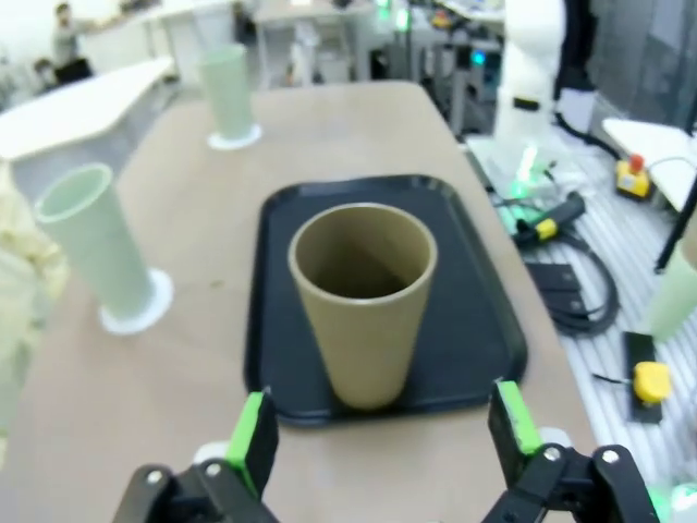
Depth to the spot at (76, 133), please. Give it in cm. 82.6 cm
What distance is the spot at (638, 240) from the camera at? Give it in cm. 66.3 cm
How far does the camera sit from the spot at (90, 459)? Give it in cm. 28.7 cm
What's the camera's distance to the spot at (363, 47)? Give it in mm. 1867 mm
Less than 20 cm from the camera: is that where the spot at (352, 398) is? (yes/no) No
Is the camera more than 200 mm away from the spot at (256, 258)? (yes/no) Yes
